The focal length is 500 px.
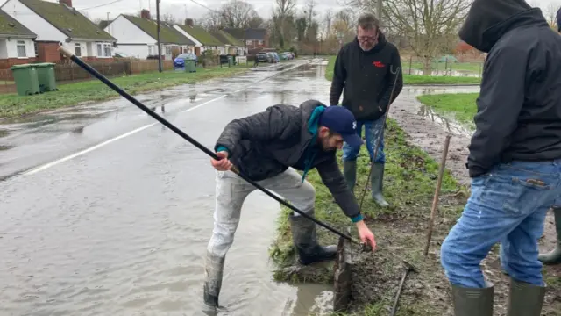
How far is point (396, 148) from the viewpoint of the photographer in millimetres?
8914

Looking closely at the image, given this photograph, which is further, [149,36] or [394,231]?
[149,36]

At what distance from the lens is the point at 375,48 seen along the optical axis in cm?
548

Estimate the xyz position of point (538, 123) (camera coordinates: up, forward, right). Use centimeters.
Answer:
(17, 254, 130)

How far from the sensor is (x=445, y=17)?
32.2 meters

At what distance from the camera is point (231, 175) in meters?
3.63

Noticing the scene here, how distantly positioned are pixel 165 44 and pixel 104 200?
2383 inches

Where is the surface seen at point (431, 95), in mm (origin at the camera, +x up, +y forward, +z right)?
(2599, 20938, 6270)

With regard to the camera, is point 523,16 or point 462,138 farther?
point 462,138

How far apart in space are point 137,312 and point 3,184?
4.25 meters

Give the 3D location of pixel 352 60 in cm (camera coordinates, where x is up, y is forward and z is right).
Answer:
(108, 558, 80)

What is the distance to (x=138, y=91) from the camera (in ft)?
68.7

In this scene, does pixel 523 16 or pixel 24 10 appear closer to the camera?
pixel 523 16

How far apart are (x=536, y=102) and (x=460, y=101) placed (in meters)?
16.3

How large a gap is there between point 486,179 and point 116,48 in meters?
65.2

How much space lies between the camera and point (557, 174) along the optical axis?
2580 mm

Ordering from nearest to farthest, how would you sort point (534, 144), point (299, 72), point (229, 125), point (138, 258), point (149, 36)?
point (534, 144), point (229, 125), point (138, 258), point (299, 72), point (149, 36)

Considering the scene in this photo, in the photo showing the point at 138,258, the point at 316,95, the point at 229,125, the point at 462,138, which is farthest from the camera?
the point at 316,95

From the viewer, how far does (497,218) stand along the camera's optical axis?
2623mm

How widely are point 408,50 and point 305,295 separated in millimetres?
41706

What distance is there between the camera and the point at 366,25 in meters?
5.24

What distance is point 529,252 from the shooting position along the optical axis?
115 inches

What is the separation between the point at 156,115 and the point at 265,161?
33.0 inches
